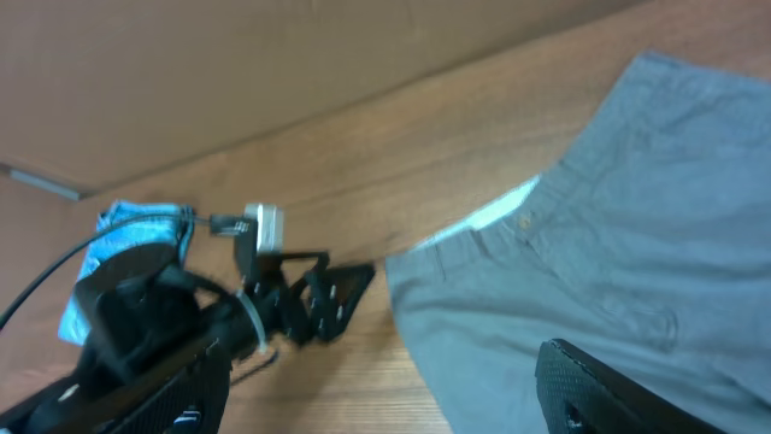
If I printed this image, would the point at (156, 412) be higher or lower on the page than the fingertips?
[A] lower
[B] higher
A
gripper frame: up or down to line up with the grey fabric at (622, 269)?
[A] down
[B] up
A
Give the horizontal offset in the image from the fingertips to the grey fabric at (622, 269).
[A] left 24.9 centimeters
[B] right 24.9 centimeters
B
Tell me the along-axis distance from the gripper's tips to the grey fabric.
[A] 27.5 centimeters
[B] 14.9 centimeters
A
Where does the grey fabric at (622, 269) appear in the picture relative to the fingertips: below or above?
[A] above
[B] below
A
